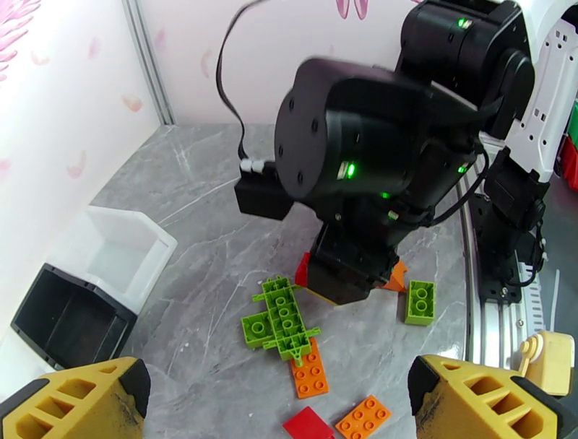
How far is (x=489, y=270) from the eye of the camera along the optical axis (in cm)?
32.5

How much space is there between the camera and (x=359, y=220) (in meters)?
0.212

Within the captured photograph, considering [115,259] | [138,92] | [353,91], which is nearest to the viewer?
[353,91]

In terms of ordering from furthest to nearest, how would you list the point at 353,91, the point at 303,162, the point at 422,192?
the point at 422,192
the point at 303,162
the point at 353,91

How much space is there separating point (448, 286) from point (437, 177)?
23.8 cm

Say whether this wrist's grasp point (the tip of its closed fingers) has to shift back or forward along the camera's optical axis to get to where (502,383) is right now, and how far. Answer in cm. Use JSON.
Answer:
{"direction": "back", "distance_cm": 3.2}

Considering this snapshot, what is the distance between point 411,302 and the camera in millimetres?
317

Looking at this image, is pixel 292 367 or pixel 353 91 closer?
pixel 353 91

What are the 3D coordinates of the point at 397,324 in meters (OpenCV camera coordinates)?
(0.132, 0.109, 0.314)

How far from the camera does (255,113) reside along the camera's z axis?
0.705 m

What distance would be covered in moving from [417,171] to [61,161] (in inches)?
25.20

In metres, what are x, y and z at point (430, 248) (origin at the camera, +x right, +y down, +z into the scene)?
(0.204, 0.027, 0.374)

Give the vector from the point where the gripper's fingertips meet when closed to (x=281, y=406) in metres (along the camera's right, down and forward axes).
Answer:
(-0.002, 0.134, 0.182)

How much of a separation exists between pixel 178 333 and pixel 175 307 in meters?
0.039

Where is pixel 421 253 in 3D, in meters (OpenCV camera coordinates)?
(0.188, 0.033, 0.372)

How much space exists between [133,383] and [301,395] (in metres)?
0.234

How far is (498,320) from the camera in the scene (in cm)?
28.6

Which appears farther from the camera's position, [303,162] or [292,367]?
[292,367]

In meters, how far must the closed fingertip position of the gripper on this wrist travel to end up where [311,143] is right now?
0.093

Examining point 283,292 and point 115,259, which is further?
point 115,259

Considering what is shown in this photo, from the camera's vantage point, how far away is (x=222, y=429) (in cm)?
25.9

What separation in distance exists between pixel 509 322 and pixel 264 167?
13.68 inches

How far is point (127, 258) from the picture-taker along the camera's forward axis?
431 millimetres

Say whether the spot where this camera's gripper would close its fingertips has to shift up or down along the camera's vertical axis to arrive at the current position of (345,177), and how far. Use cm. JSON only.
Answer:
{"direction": "up", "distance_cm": 7.1}

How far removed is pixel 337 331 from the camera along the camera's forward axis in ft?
1.054

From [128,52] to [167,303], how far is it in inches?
24.81

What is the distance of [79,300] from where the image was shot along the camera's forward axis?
37.7 centimetres
